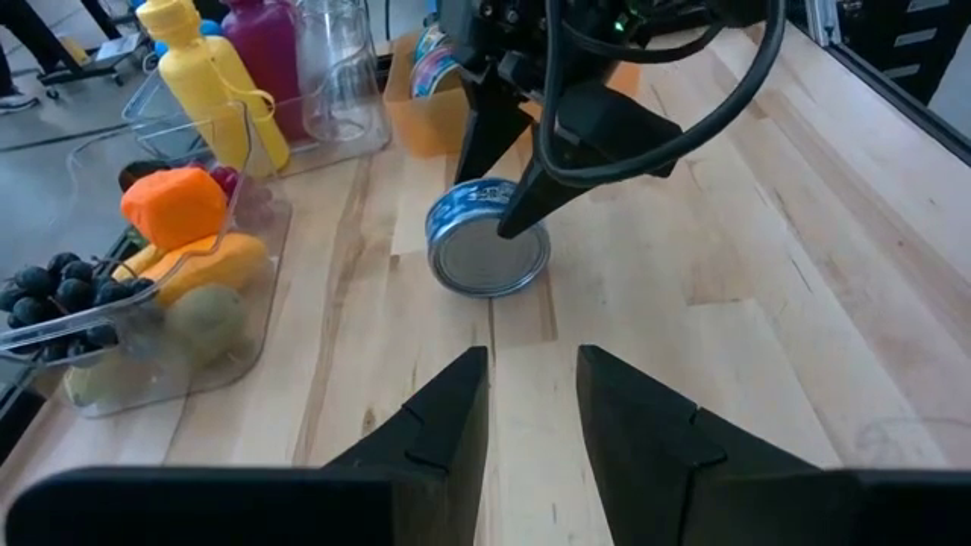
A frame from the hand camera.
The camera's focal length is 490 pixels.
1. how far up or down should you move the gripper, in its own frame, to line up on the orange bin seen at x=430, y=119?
3.8cm up.
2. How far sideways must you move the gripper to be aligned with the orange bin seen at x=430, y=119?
7.0cm left.
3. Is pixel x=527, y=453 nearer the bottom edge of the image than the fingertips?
Yes.
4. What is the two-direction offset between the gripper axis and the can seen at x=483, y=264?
1.5cm left / 5.2cm down.
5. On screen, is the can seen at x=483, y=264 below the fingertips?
No.
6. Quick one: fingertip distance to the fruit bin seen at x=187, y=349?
~31.7cm.
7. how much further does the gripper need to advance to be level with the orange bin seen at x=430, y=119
~40.6cm.
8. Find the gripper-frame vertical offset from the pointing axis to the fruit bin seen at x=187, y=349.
10.6cm down.
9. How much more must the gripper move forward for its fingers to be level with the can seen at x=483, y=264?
~22.5cm.
